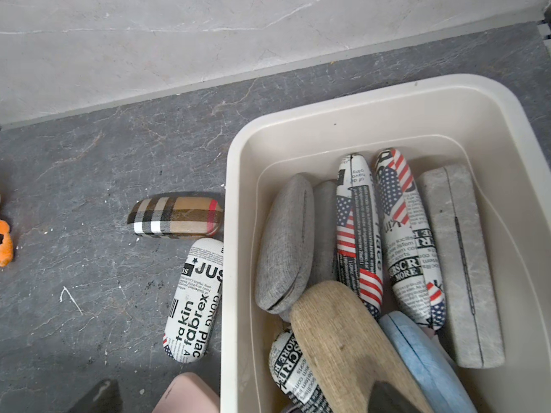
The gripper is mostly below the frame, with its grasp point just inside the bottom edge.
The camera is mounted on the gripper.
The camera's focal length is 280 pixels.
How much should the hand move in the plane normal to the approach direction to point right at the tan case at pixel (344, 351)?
It's 6.7 cm right and 7.0 cm down.
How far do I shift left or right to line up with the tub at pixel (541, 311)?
Close to 19.5 cm right.
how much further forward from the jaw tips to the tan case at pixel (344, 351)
Estimated 8.0 cm.
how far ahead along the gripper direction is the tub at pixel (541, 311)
Around 8.6 cm to go.
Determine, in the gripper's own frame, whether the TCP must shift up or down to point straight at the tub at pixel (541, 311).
The gripper should go down.
